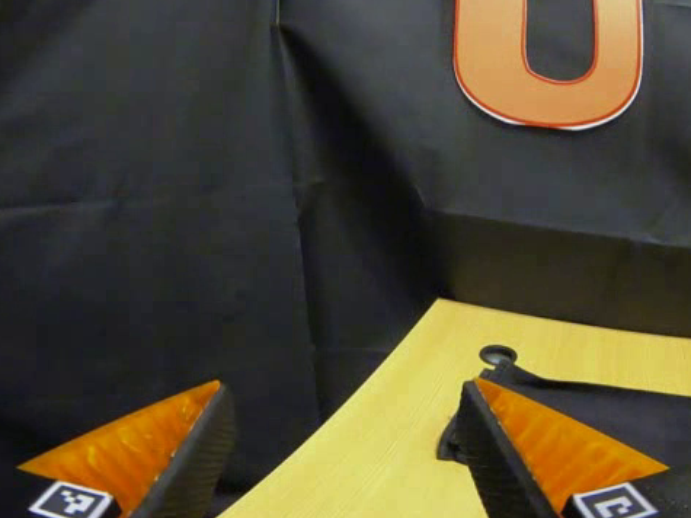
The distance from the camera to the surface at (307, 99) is 70.8 cm.
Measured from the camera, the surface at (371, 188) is 73.8 cm away.
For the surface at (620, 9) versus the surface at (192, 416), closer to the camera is the surface at (192, 416).
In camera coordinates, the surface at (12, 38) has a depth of 41.0 cm.
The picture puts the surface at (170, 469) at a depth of 9.8 cm.
